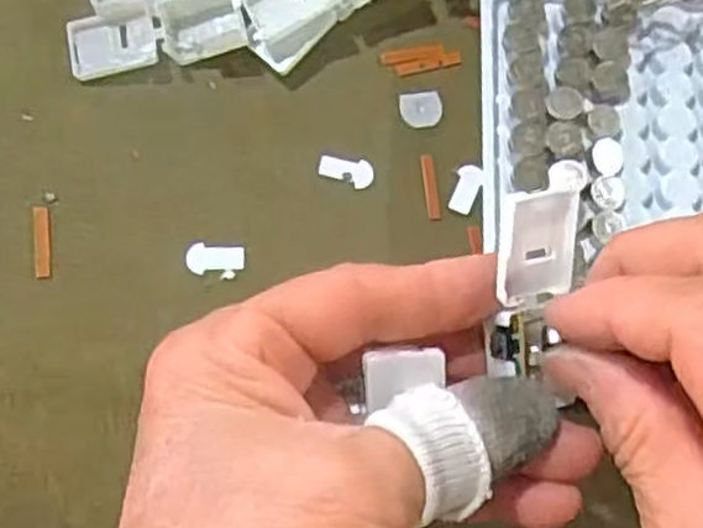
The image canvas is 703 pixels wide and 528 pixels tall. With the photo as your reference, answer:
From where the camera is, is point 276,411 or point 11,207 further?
point 11,207

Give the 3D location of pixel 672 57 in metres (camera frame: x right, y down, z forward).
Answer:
(0.103, -0.066, 0.278)

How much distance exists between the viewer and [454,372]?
21.9 cm

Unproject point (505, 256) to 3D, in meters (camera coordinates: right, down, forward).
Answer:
(0.035, -0.002, 0.199)

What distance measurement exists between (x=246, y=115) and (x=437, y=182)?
6.5 centimetres

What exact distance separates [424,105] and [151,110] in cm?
8.7

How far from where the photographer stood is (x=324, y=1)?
272mm

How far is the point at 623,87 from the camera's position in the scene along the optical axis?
0.893 ft

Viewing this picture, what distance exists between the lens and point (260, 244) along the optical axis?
0.880 ft

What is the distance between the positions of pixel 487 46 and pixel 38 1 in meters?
0.143

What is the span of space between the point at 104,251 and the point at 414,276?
10.8 centimetres

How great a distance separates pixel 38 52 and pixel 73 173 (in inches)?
1.63

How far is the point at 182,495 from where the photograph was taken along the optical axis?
6.75 inches

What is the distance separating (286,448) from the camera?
0.570 ft

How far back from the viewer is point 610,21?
0.273 m

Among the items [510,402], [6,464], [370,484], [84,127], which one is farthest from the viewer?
[84,127]

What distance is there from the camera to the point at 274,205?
27.2 cm

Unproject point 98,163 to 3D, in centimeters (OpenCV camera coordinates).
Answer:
(-7.8, -3.1, 26.9)

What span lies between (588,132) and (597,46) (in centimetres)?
2.9

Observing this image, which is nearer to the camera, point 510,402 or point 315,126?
point 510,402

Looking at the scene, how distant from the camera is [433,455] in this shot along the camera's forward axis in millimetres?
178

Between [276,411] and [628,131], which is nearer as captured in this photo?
[276,411]

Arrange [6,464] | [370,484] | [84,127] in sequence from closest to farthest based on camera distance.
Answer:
[370,484] < [6,464] < [84,127]
